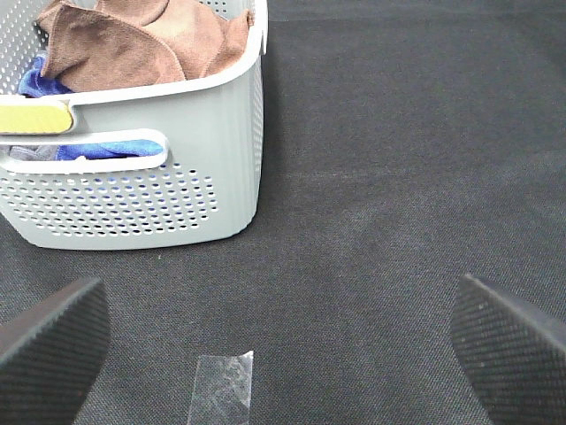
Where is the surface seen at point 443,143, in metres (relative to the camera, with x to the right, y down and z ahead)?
(0.188, -0.057, 0.507)

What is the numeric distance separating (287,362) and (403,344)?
0.314 ft

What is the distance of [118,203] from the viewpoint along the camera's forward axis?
356mm

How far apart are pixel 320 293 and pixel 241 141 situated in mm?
154

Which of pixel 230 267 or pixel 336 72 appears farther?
pixel 336 72

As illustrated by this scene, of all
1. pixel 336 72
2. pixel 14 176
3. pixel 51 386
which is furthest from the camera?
pixel 336 72

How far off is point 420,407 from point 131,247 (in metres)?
0.279

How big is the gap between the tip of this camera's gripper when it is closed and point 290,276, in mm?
282

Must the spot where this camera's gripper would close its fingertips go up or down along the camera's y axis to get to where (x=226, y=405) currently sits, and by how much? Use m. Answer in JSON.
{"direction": "down", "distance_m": 0.127}

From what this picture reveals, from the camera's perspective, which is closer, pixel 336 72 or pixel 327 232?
pixel 327 232

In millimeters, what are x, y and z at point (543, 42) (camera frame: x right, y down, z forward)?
(379, -218, 637)

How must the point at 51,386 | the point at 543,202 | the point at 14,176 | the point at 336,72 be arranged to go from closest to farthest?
1. the point at 51,386
2. the point at 14,176
3. the point at 543,202
4. the point at 336,72

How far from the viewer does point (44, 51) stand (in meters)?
0.509

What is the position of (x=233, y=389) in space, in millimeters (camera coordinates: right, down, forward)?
(-36, 151, 338)

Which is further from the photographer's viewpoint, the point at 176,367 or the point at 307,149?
the point at 307,149

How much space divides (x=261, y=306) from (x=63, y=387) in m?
0.291

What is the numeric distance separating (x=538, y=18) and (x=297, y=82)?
1.329ft

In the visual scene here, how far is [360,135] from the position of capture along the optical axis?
520 millimetres

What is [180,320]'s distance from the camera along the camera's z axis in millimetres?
374

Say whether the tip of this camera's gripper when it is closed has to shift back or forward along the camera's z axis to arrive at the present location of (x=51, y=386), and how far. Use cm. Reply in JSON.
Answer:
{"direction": "back", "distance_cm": 2.8}

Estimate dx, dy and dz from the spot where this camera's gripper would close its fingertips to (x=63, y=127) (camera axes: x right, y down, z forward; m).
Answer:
(-0.138, -0.073, 0.158)

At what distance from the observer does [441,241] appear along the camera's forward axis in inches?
16.60

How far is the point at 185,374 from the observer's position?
34.6cm

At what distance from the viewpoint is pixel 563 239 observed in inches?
16.54

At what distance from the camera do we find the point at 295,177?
478 mm

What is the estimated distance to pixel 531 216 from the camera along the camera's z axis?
17.24 inches
